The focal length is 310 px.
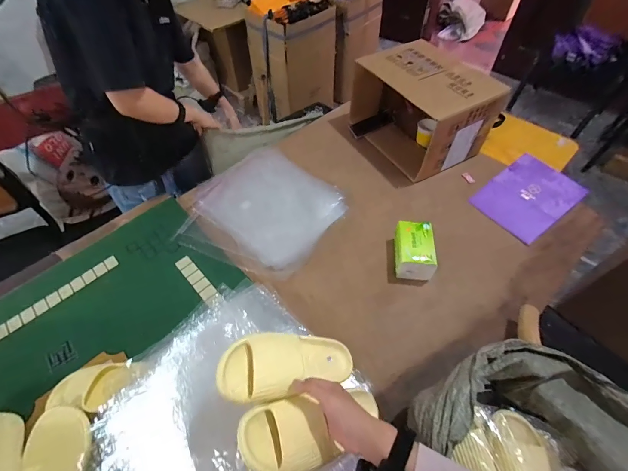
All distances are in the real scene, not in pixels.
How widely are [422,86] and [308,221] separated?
0.50m

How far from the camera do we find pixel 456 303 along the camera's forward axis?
0.74 m

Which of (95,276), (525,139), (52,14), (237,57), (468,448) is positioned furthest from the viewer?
(237,57)

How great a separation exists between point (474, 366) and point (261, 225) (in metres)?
0.60

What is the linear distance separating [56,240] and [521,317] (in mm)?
1542

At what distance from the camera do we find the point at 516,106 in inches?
82.03

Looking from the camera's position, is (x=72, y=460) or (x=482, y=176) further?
(x=482, y=176)

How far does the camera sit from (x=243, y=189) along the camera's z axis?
0.95 metres

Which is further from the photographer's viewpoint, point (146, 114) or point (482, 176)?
point (482, 176)

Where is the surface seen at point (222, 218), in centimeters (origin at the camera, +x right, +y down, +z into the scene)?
(-26.7, -5.1, 90.2)

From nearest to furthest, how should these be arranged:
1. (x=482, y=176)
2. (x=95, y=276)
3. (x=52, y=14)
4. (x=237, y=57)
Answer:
(x=52, y=14), (x=95, y=276), (x=482, y=176), (x=237, y=57)

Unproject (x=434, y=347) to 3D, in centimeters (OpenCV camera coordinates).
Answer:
(27.0, 25.1, 69.2)

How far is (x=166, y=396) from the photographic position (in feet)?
1.98

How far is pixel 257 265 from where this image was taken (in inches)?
31.18

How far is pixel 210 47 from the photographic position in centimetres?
198.6

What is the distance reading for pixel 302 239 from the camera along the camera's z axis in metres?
0.84

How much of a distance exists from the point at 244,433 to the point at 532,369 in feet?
1.63

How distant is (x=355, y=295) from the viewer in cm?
74.7

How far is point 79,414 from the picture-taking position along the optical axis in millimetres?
576

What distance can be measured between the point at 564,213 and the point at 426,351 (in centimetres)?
55.4

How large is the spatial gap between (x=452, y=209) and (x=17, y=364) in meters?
1.18

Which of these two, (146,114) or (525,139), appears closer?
(146,114)

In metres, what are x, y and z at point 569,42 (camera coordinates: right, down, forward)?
(1.316, -0.995, 1.589)
